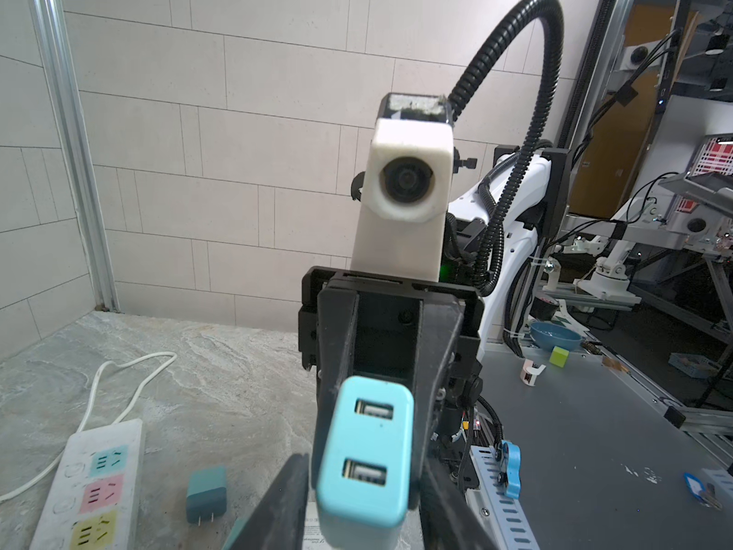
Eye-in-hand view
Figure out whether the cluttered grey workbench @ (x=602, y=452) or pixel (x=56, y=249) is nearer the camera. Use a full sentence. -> Checking pixel (x=56, y=249) against the cluttered grey workbench @ (x=602, y=452), the one with less depth is the cluttered grey workbench @ (x=602, y=452).
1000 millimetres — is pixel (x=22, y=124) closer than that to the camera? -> Yes
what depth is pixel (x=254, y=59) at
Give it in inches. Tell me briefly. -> Along the camera's viewing axis, pixel (x=254, y=59) is 23.9 inches out.
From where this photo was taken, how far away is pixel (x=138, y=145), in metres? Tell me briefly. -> Pixel (x=138, y=145) lies at roughly 0.650 metres from the camera.
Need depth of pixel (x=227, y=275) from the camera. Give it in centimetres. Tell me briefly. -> In camera coordinates, pixel (x=227, y=275) has a depth of 74.0 centimetres.
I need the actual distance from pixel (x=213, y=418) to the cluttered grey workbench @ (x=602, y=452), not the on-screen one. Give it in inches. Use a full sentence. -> The straight-line distance between pixel (x=213, y=418) and the cluttered grey workbench @ (x=602, y=452) is 24.2 inches.
